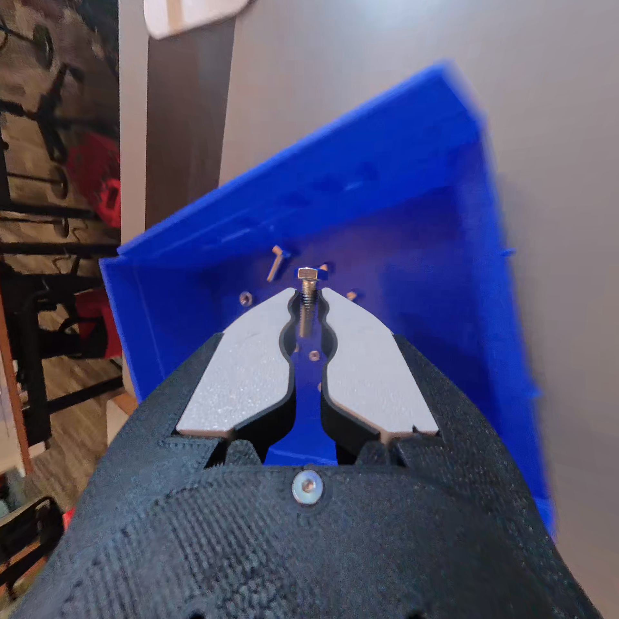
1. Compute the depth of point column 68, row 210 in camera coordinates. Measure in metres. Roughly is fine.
Approximately 1.41 m
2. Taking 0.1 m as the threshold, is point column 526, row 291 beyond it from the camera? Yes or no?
Yes
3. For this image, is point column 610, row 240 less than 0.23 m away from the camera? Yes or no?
Yes
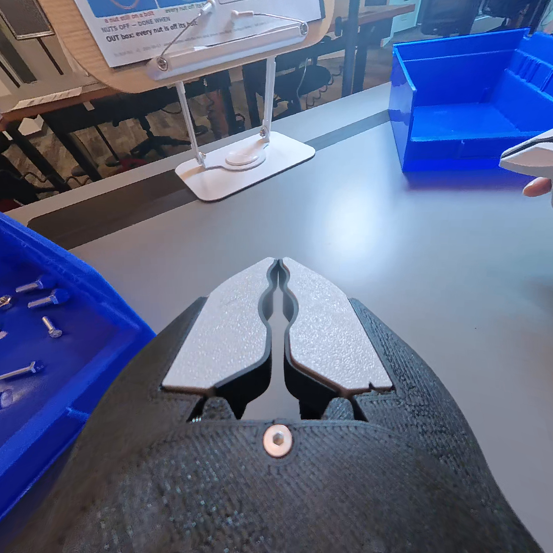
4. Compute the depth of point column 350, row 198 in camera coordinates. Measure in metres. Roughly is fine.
Approximately 0.33 m
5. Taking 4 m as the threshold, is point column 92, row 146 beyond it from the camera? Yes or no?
No
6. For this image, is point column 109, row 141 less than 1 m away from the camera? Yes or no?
No
